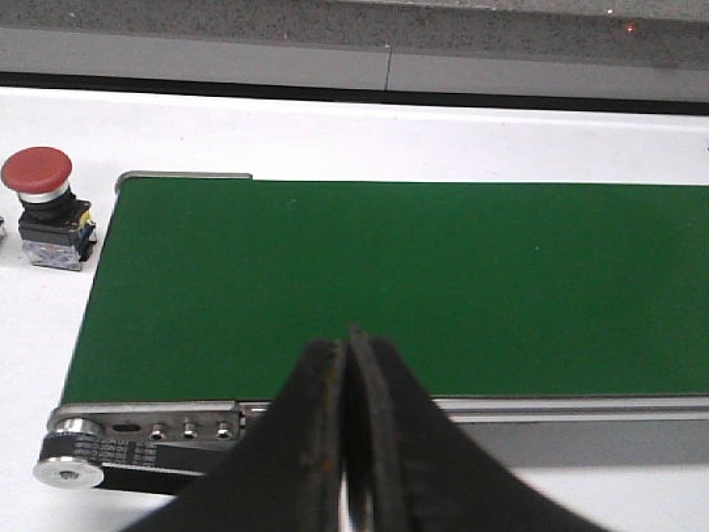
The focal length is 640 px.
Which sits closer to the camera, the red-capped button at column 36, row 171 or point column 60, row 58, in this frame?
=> The red-capped button at column 36, row 171
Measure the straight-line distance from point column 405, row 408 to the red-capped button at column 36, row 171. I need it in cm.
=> 34.7 centimeters
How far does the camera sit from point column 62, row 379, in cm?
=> 36.7 centimeters
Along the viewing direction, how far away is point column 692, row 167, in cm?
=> 54.5 centimeters
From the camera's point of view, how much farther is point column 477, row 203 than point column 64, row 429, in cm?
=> 11.7 centimeters
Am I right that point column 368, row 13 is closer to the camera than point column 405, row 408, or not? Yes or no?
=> No
